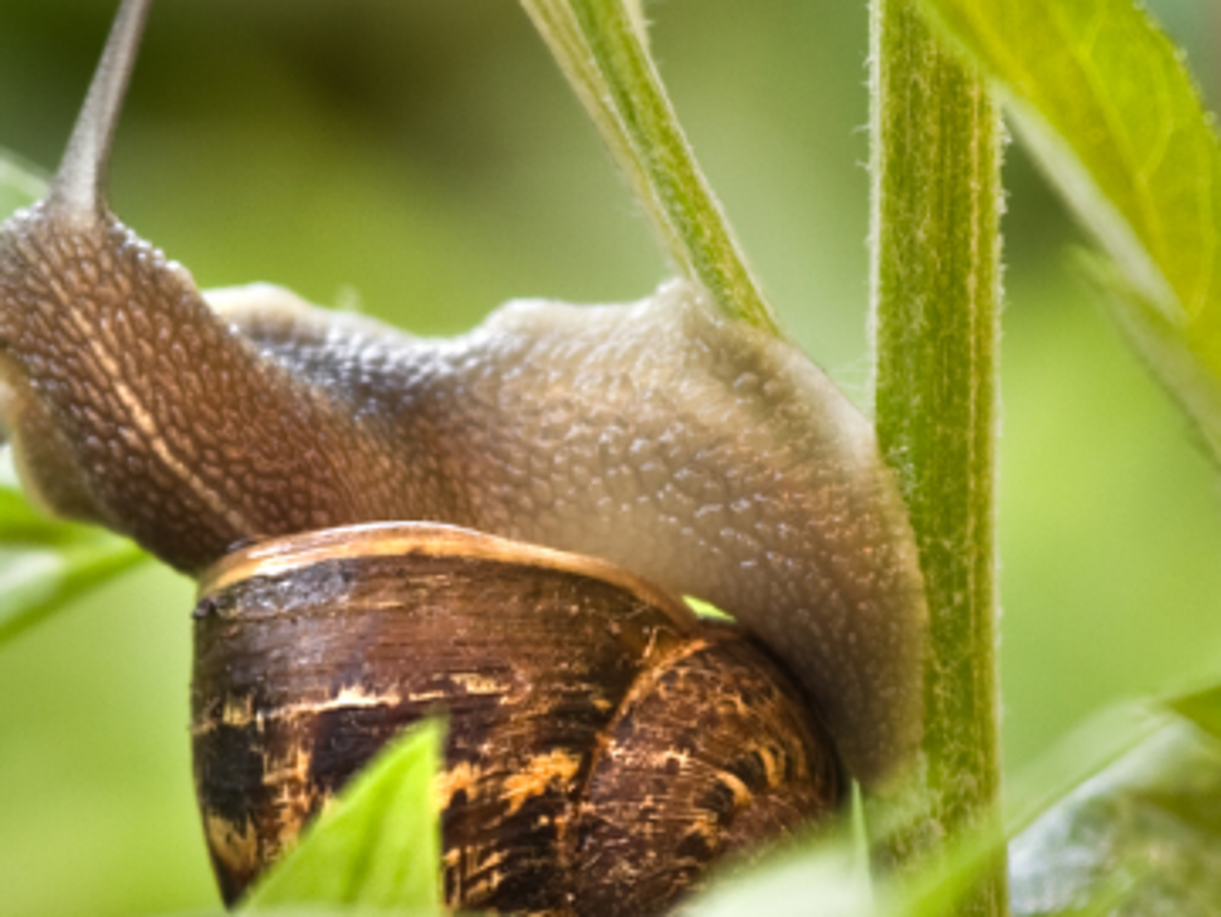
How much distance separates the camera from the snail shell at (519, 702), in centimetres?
13.4cm

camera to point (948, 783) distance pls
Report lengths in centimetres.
11.5cm

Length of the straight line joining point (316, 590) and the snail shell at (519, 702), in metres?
0.011m

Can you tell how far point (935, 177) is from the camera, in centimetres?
11.3cm

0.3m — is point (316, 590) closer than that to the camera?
yep

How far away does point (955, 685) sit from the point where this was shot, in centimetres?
11.6cm

